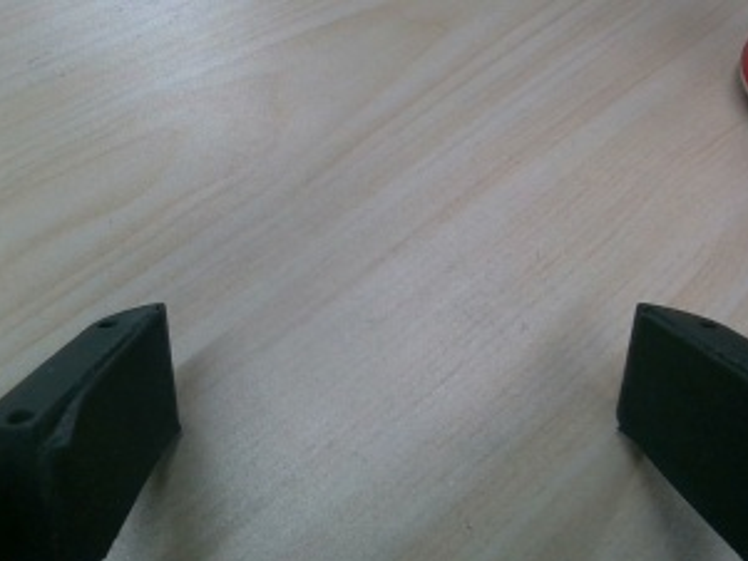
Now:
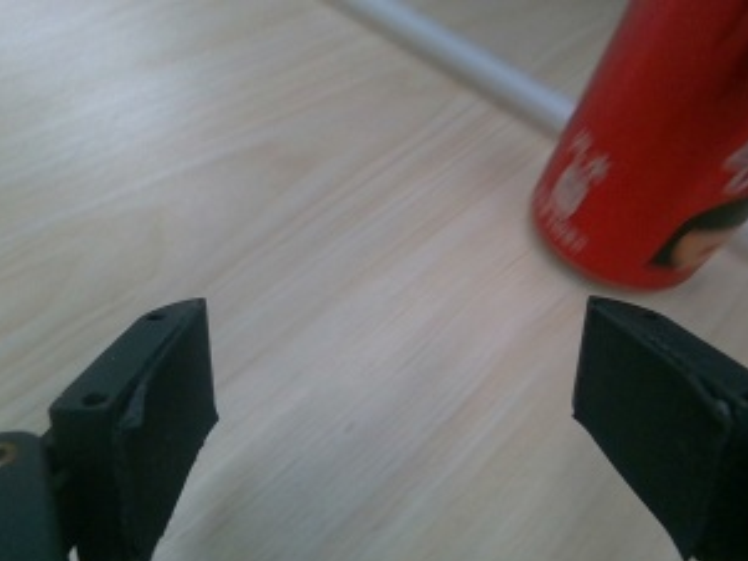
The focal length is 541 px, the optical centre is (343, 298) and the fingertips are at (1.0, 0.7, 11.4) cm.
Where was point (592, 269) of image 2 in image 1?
out of view
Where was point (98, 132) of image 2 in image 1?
out of view
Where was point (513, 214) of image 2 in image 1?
[713, 80]
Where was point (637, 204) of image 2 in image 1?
out of view
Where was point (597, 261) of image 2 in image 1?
out of view
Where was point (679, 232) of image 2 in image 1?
out of view
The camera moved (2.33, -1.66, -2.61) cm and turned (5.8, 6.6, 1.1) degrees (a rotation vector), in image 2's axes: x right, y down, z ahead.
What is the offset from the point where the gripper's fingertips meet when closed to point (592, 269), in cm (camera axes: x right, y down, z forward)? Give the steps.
In image 1: out of view, so can't triangulate
Estimated depth ≈ 17.0 cm
Right of the camera = (x - centre x) · depth / focal length = (592 - 343) · 17.0 / 541 = 7.8 cm
Down from the camera = (y - centre y) · depth / focal length = (269 - 298) · 17.0 / 541 = -0.9 cm
From the fingertips = (right, down, depth) - fingertips = (7.8, -0.9, 17.0) - (1.0, 0.7, 11.4) = (6.8, -1.6, 5.6) cm
If I closed now, would that point be between the fingertips? no
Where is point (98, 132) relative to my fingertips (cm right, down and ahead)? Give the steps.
In image 1: out of view, so can't triangulate
Estimated depth ≈ 19.3 cm
Right of the camera = (x - centre x) · depth / focal length = (98 - 343) · 19.3 / 541 = -8.7 cm
Down from the camera = (y - centre y) · depth / focal length = (132 - 298) · 19.3 / 541 = -5.9 cm
From the fingertips = (right, down, depth) - fingertips = (-8.7, -5.9, 19.3) - (1.0, 0.7, 11.4) = (-9.7, -6.6, 7.9) cm
If I closed now, would that point be between the fingertips? no
